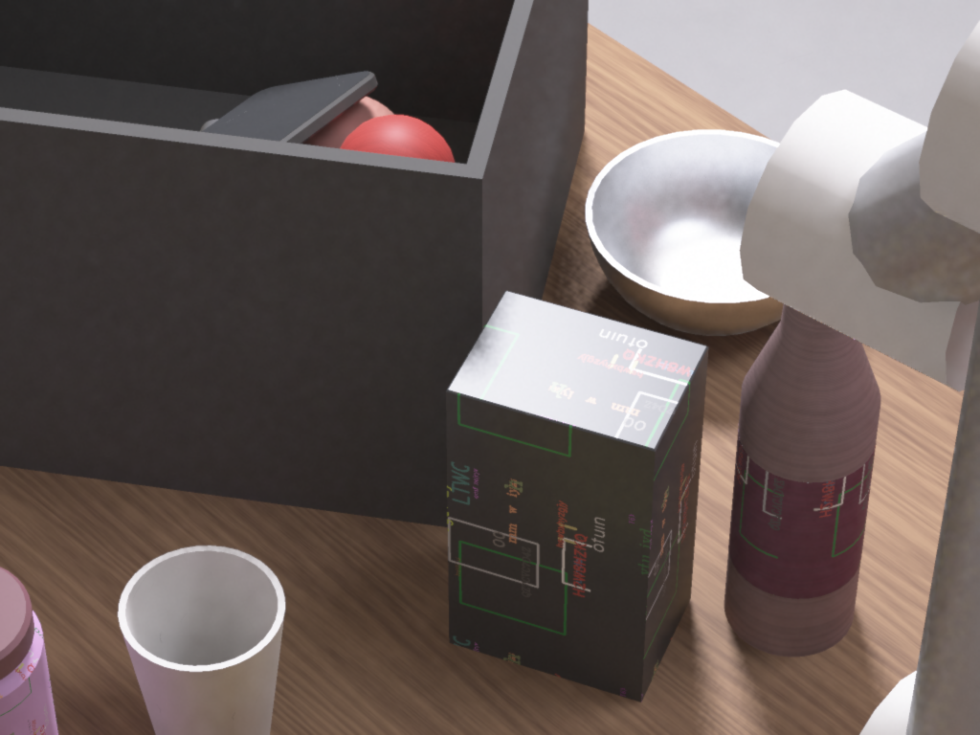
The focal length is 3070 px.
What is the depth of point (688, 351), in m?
1.301
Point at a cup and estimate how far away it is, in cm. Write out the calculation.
Pixel: (201, 629)
Endpoints: (124, 640), (280, 640)
Apparent size = 280 - 124 = 156 px
Physical size ~ 6.5 cm
Depth = focal length * physical size / apparent size = 3070 * 6.5 / 156 = 127.9 cm
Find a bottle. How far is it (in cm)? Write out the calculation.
Pixel: (801, 488)
Endpoints: (734, 474), (869, 490)
Apparent size = sqrt((869 - 734)**2 + (490 - 474)**2) = 136 px
Physical size ~ 5.9 cm
Depth = focal length * physical size / apparent size = 3070 * 5.9 / 136 = 133.2 cm
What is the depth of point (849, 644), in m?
1.398
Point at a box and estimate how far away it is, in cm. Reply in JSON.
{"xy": [573, 493], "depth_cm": 129.7}
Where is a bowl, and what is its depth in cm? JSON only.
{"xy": [682, 230], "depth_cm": 158.8}
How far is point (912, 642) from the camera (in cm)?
139.9
